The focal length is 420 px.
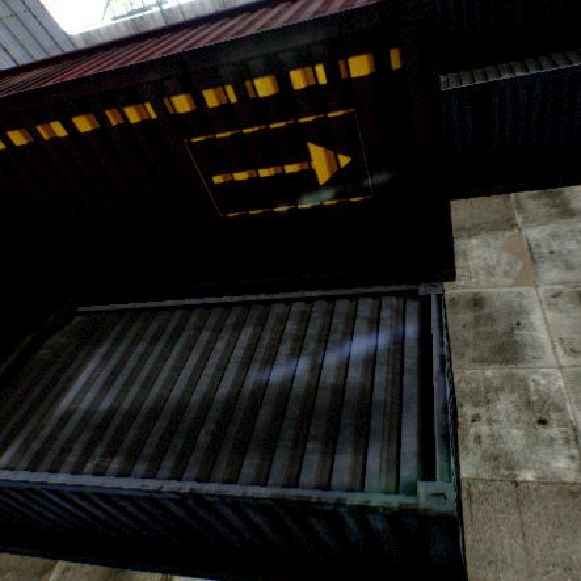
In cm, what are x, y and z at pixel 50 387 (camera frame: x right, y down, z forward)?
(-306, 123, 595)

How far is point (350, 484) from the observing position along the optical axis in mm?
3716

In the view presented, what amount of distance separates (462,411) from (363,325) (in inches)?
123

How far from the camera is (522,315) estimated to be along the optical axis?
7667mm

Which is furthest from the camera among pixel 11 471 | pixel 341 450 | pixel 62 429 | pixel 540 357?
pixel 540 357

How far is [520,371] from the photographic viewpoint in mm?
6908

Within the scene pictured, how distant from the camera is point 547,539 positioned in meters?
5.25

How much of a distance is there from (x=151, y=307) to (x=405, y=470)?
14.0 feet

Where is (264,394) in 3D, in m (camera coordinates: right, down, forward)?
(-0.25, 1.10, 4.70)

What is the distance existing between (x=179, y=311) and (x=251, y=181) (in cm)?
248

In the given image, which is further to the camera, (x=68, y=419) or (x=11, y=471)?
(x=68, y=419)

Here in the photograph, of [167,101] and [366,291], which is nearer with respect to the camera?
[167,101]

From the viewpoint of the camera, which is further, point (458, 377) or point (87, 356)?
point (458, 377)

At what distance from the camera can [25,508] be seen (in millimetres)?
5692

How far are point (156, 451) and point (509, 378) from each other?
5.57 meters

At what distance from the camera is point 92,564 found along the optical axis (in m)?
7.16

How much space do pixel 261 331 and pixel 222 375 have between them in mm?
721

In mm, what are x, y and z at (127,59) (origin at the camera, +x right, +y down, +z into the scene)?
(-1929, -2796, 5122)

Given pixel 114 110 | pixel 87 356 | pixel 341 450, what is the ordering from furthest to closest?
pixel 87 356, pixel 114 110, pixel 341 450

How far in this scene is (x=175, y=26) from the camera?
19.4ft

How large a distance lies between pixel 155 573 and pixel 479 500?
4812 mm

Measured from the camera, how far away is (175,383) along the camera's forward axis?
5.27 m

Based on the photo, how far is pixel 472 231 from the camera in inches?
386
